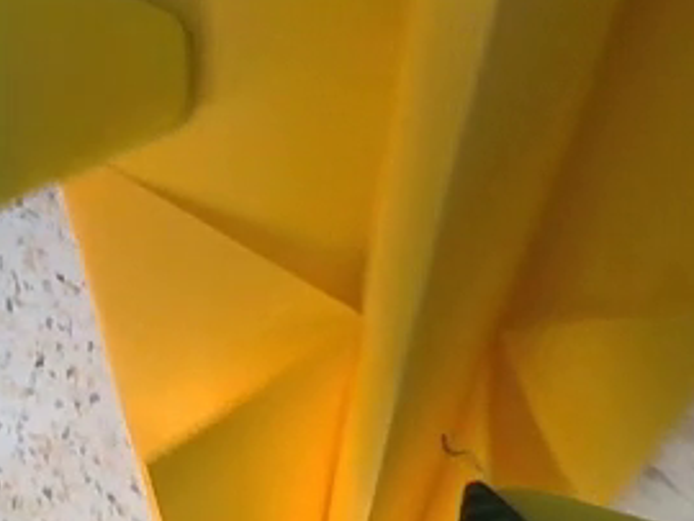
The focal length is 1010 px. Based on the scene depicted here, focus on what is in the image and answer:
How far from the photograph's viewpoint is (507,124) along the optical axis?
0.435 feet

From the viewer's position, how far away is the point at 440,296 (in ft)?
0.446

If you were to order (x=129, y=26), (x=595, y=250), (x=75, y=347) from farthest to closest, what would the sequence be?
(x=75, y=347), (x=595, y=250), (x=129, y=26)

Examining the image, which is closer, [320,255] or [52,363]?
[320,255]

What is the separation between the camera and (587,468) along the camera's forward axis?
0.149m

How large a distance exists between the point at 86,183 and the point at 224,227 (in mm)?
21

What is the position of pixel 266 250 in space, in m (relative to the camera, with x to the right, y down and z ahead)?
(-0.012, -0.002, 0.142)

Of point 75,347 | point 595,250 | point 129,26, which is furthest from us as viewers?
point 75,347

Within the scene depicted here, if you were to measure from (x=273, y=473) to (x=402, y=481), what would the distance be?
0.019 metres

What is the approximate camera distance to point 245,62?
137 millimetres

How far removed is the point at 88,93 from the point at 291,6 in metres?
0.032

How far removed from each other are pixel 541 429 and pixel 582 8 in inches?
2.28

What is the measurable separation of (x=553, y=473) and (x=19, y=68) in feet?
0.300

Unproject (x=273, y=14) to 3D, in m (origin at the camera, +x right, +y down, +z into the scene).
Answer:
(-0.010, -0.034, 0.136)

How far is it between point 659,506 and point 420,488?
3.6 cm

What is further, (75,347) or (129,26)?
(75,347)

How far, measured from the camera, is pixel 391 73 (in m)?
0.140

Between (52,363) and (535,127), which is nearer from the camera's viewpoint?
(535,127)

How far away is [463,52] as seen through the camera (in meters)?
0.129

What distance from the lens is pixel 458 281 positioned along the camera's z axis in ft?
0.449

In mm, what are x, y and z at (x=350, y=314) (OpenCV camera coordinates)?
(0, 7, 143)

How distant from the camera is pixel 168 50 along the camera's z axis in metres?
0.132

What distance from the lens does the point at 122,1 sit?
4.86 inches
